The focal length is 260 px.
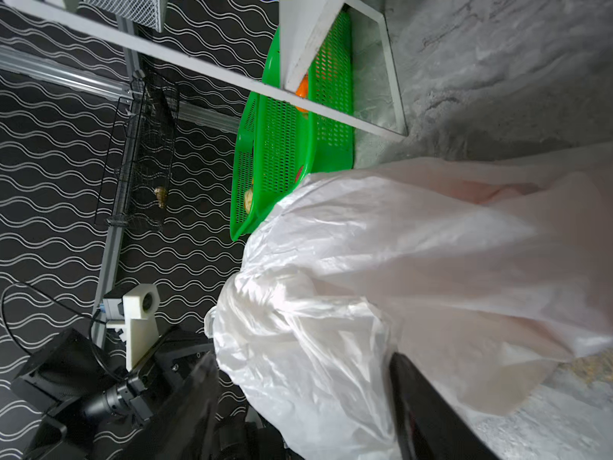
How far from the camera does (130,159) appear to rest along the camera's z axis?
70.2cm

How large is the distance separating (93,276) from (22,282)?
126mm

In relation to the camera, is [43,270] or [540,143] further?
[43,270]

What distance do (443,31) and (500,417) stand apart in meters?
0.348

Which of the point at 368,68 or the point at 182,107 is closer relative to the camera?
the point at 368,68

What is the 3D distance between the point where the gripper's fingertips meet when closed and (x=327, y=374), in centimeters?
1.0

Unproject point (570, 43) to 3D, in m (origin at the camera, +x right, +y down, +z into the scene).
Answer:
(0.189, -0.125, 0.183)

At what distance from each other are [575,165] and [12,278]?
3.071 feet

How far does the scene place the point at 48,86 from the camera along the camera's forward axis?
664mm

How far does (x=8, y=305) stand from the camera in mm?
559

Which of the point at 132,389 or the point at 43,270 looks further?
the point at 43,270

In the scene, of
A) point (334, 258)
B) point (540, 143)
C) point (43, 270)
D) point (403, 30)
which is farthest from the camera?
point (43, 270)

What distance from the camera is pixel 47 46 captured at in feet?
2.012

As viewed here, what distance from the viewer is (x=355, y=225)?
12.8 centimetres

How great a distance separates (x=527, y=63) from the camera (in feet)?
0.675

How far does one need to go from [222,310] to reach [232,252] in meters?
0.687

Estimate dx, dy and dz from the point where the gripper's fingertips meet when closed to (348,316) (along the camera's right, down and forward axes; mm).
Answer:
(18, -16, 7)

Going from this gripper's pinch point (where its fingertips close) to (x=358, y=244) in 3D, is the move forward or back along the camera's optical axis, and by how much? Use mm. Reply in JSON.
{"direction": "forward", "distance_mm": 32}

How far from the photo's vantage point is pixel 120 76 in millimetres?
697

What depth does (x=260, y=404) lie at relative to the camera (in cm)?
11.7

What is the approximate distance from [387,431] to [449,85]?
298 mm

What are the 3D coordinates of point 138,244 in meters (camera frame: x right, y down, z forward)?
(-0.457, 0.036, 0.694)

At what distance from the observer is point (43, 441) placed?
11.66 inches

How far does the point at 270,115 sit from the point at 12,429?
0.825m

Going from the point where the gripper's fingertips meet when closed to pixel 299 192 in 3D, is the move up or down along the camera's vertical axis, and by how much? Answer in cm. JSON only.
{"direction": "up", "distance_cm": 6.9}

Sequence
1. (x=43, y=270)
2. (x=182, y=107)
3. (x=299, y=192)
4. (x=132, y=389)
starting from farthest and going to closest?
1. (x=182, y=107)
2. (x=43, y=270)
3. (x=132, y=389)
4. (x=299, y=192)

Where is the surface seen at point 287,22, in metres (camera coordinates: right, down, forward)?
(-0.019, -0.196, 0.254)
